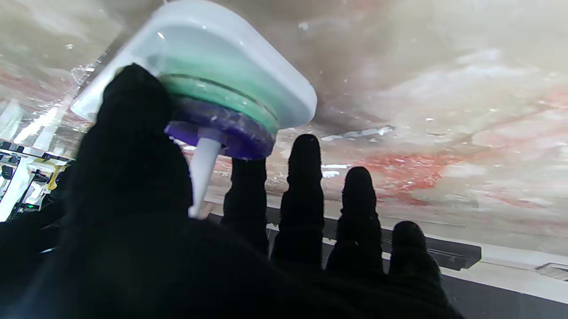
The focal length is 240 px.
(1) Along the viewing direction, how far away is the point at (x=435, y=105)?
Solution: Around 11.4 cm.
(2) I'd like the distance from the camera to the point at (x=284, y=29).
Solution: 8.8 cm or so.
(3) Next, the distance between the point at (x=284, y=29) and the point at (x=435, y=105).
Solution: Somewhere around 7.9 cm.
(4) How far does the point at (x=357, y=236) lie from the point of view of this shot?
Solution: 12.2 cm.
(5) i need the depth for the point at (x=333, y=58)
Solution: I'd estimate 9.7 cm.
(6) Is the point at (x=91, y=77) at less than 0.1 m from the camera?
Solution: no
